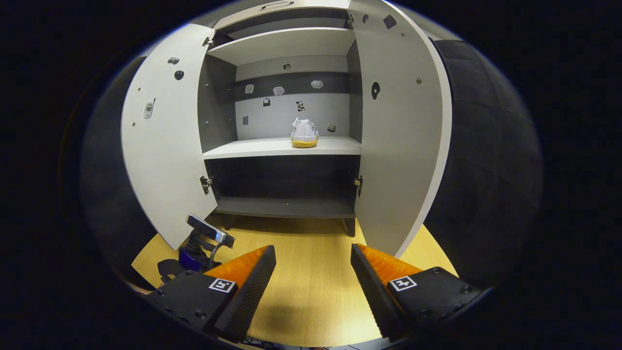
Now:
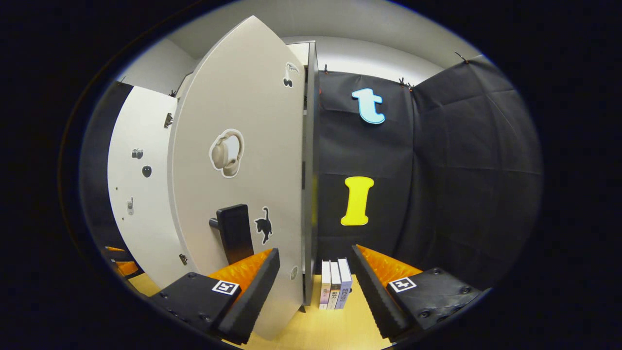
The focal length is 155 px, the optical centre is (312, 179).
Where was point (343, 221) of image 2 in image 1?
hidden
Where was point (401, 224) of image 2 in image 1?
hidden
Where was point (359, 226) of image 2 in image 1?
hidden
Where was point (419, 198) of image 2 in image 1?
hidden
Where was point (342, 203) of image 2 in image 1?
hidden
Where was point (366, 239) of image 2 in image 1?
hidden
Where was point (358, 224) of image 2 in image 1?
hidden
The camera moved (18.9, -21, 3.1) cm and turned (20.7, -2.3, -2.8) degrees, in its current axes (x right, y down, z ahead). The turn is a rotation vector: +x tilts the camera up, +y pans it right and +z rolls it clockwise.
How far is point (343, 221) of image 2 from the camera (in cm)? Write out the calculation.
Same point in image 1: hidden, so can't triangulate
Depth ≈ 77.4 cm
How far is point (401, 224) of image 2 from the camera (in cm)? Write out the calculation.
Same point in image 1: hidden, so can't triangulate
Depth ≈ 77.9 cm
